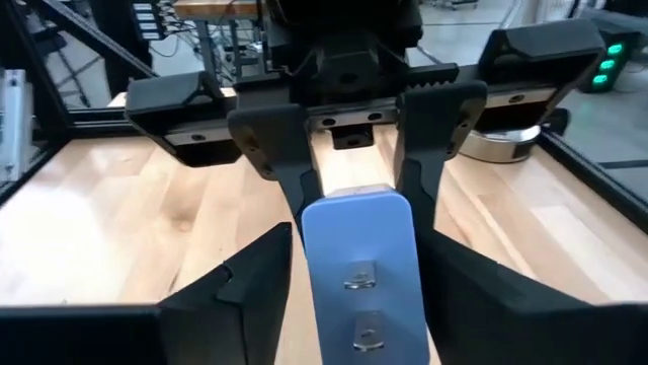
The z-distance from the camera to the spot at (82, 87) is 112.1 in.
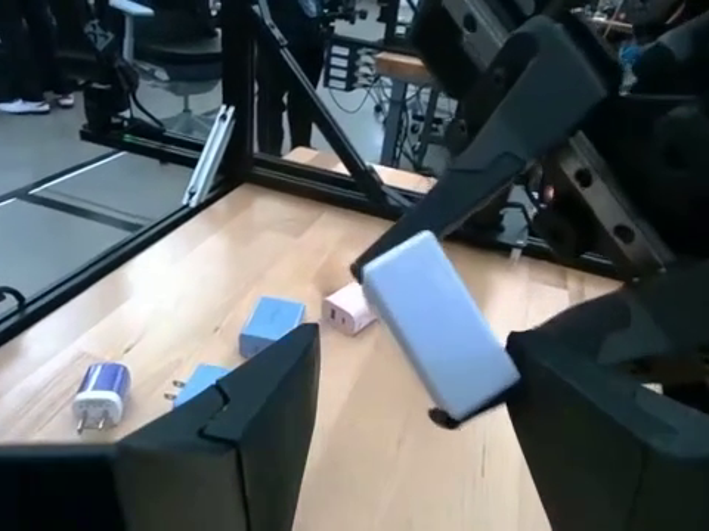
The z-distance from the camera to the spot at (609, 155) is 5.4 in.
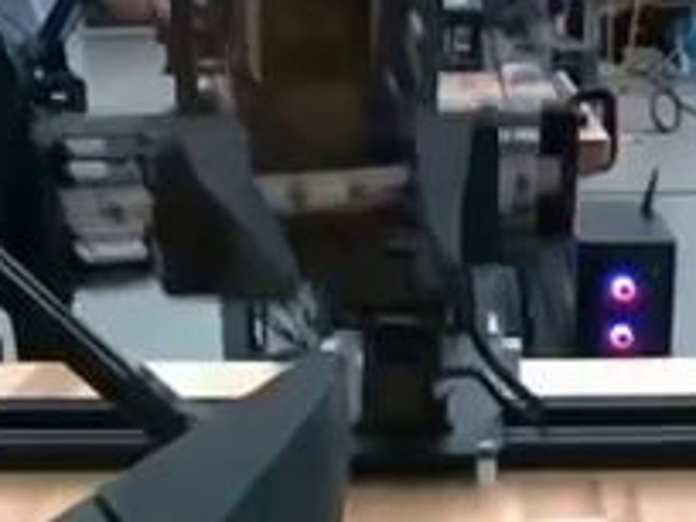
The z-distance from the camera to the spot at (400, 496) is 26.2 in.
